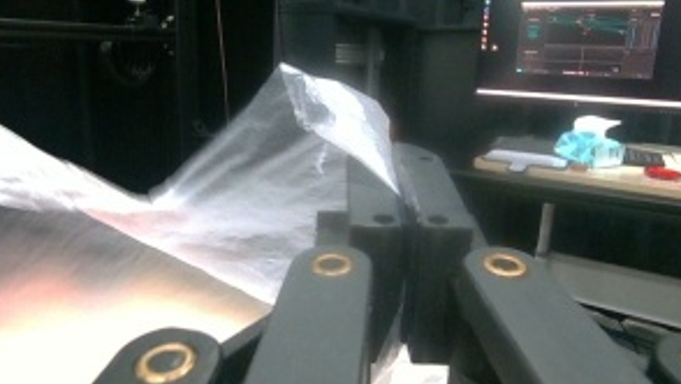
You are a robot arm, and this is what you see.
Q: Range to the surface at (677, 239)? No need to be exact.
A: Around 1.4 m
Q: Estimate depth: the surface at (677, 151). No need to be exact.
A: Around 1.4 m
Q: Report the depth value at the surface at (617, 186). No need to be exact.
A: Around 1.0 m
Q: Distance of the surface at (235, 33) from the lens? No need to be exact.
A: Around 1.7 m
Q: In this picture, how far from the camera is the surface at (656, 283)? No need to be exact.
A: Around 1.5 m
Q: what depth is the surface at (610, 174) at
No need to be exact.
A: Around 1.1 m
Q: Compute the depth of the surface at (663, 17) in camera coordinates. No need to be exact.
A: Around 1.3 m
